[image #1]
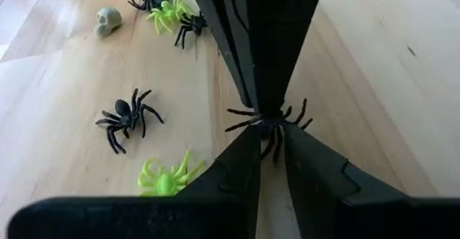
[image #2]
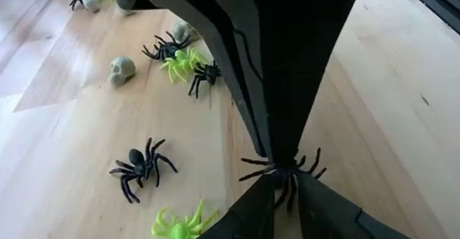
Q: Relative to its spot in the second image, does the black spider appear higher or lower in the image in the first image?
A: higher
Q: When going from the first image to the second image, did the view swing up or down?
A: up
